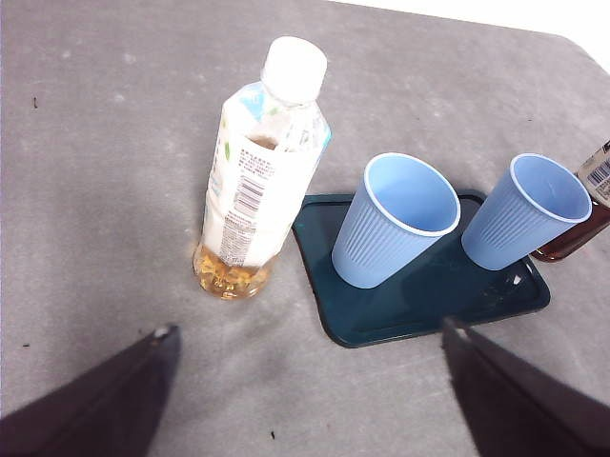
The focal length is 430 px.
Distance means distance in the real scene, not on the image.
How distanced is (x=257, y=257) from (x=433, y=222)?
0.488 feet

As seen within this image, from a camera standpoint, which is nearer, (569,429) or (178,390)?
(569,429)

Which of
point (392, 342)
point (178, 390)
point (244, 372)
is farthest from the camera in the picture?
point (392, 342)

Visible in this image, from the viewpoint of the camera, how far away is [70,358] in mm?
296

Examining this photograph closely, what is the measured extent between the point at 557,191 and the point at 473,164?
0.493 feet

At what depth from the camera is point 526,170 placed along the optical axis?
1.412 feet

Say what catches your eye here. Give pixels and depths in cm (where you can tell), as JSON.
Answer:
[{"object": "tray", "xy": [419, 304], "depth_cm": 40.7}, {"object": "amber bottle", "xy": [259, 195], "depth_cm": 25.4}, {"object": "cups", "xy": [396, 219]}]

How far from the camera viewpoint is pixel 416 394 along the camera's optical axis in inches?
14.11

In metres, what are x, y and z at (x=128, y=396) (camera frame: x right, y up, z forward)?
(-0.040, -0.036, 0.094)

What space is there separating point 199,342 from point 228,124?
174mm

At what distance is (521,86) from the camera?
0.75 meters

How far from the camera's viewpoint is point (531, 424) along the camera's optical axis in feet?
0.26

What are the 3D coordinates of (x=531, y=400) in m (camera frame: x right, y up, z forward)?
(0.040, -0.031, 0.079)

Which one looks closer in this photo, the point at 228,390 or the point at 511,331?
the point at 228,390

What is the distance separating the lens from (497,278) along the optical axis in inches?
18.06

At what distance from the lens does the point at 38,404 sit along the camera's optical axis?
0.266 feet

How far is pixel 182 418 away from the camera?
0.969ft

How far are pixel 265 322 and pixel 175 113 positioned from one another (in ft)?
0.81
